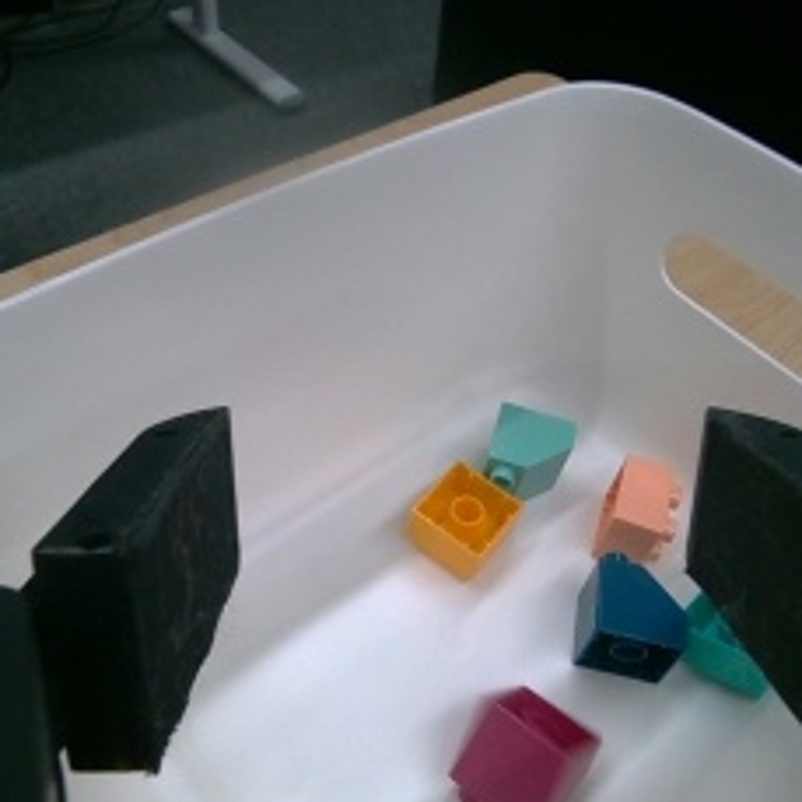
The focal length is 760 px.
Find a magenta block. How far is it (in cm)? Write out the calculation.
Pixel: (530, 751)
Opposite edges: (473, 732), (566, 795)
Size in pixels = sqrt((566 - 473)**2 + (795 - 732)**2) = 112 px
Actual size ~ 3.2 cm
Distance = focal length * actual size / size in pixels = 760 * 3.2 / 112 = 21.7 cm
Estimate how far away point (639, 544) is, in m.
0.290
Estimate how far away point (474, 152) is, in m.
0.244
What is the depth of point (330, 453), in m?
0.299
